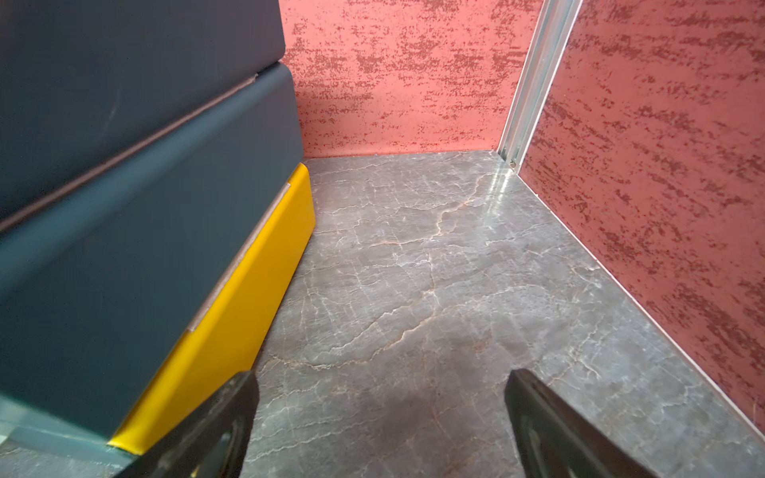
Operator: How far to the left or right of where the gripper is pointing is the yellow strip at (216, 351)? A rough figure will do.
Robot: 3 inches to the left
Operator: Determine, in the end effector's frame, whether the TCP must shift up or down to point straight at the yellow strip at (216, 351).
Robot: Down
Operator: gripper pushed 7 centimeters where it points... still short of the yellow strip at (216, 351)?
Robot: No
